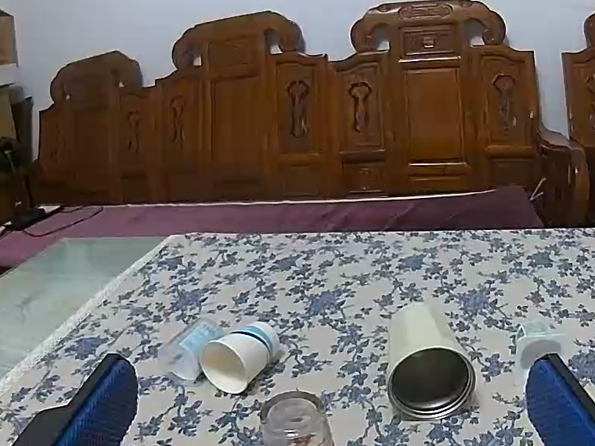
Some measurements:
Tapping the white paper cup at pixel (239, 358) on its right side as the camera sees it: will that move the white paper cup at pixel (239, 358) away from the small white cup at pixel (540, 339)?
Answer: Yes
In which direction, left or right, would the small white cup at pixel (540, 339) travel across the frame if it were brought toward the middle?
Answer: Left
